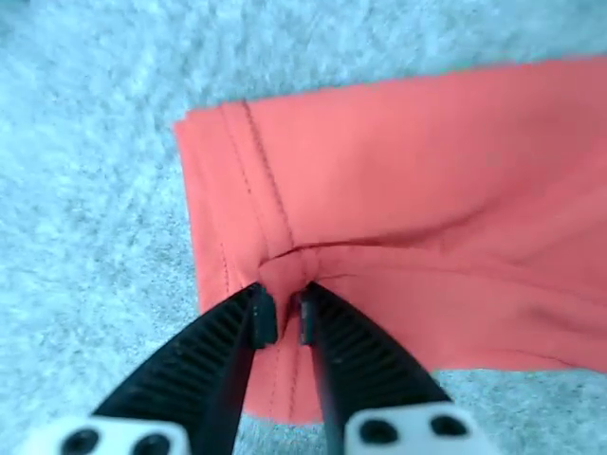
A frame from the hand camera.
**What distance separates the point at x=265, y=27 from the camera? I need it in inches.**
about 5.1 in

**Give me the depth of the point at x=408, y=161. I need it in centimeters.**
about 13.5 cm

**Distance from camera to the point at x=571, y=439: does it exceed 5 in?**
yes

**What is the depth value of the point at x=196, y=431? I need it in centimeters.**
about 7.6 cm

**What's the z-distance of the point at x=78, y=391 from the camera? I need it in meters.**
about 0.172 m

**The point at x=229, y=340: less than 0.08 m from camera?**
no

